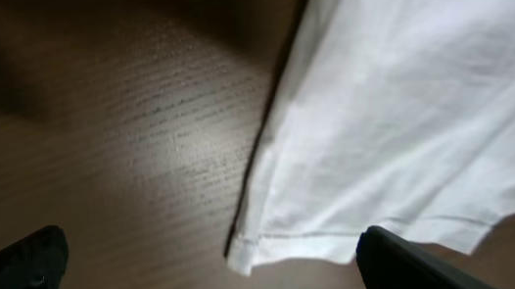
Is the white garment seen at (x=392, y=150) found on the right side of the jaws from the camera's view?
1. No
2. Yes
2. Yes
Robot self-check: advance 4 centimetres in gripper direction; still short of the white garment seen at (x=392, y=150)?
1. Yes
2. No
1. Yes
